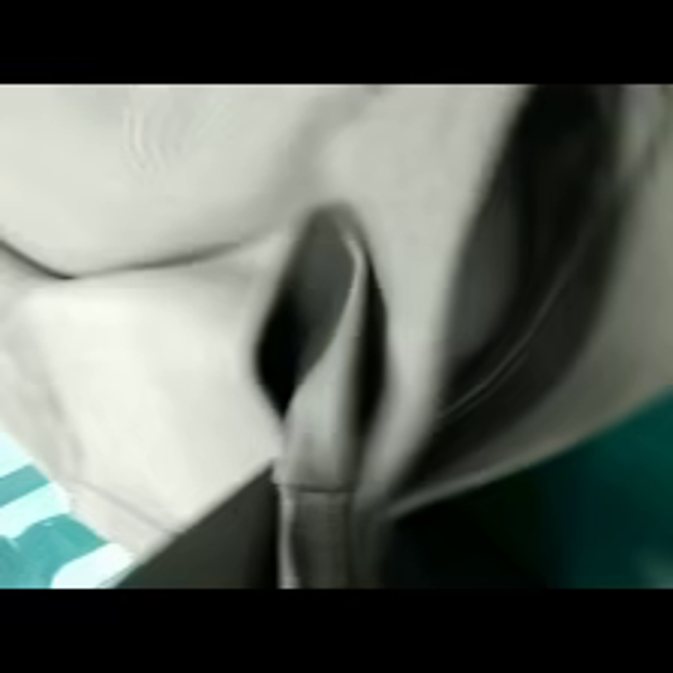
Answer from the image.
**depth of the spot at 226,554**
0.115m.

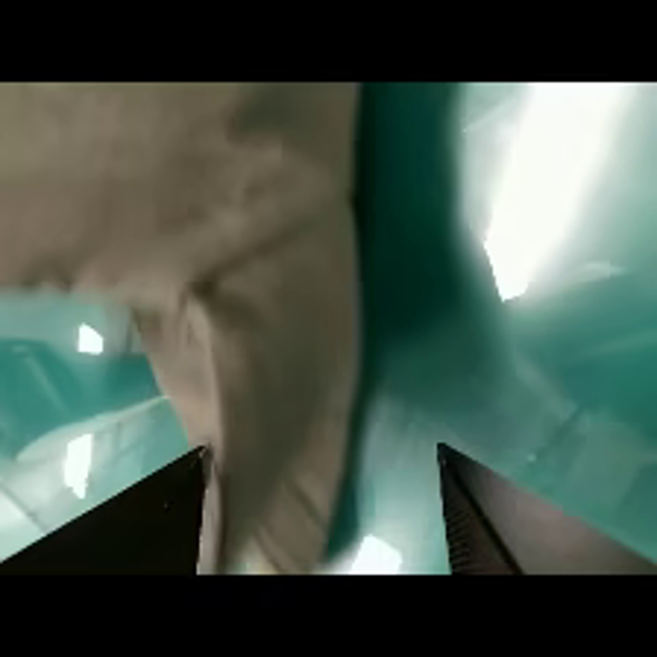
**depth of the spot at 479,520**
0.143m.

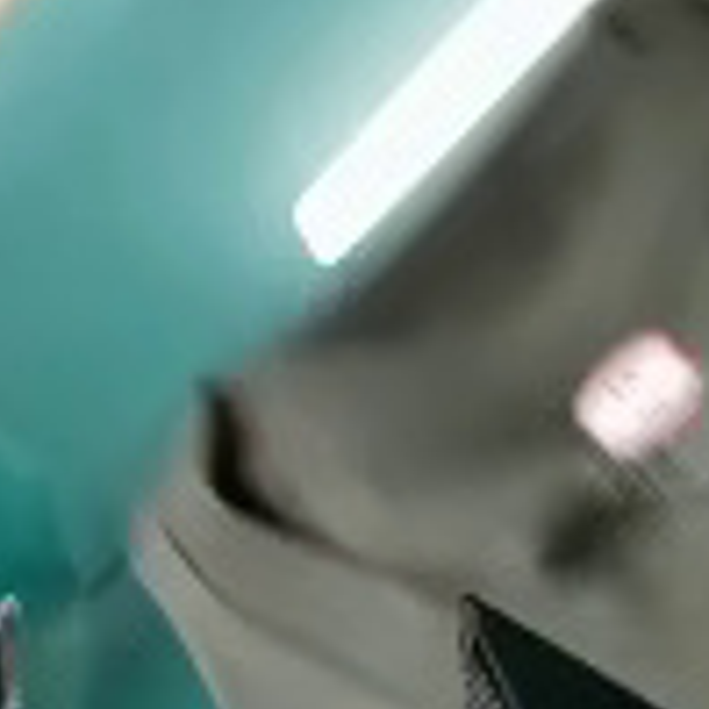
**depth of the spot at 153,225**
0.429m.

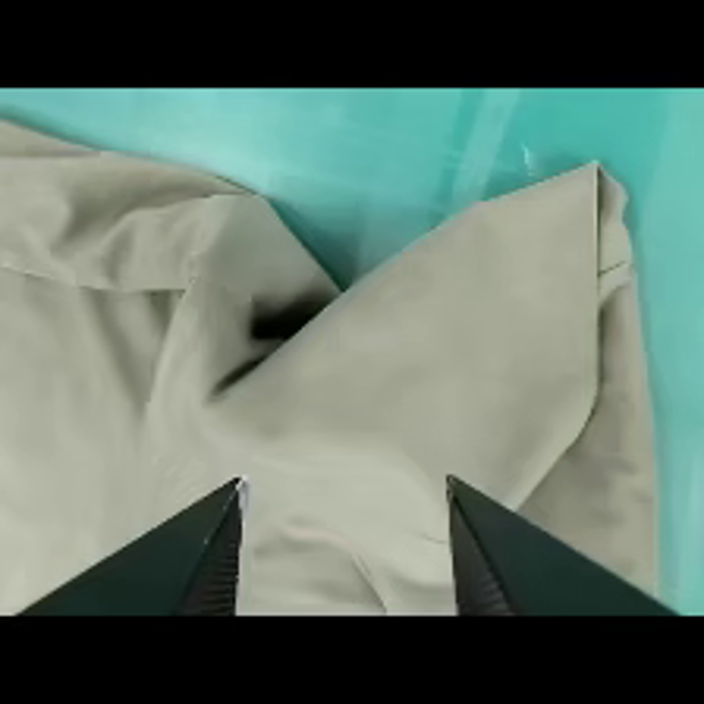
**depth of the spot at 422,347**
0.275m.

